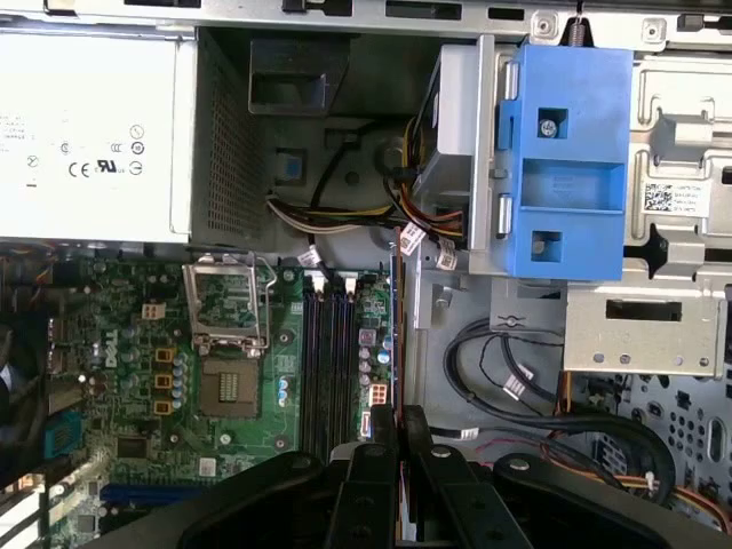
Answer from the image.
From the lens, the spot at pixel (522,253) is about 15.9 centimeters away.
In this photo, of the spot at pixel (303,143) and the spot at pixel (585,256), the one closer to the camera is the spot at pixel (585,256).
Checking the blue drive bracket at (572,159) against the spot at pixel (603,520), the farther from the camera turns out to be the blue drive bracket at (572,159).
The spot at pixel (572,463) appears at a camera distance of 29.1 centimeters.
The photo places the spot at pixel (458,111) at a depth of 16.7 centimeters.
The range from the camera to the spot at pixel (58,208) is 17.0 centimeters.
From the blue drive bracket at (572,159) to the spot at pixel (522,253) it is 3.7 centimeters.
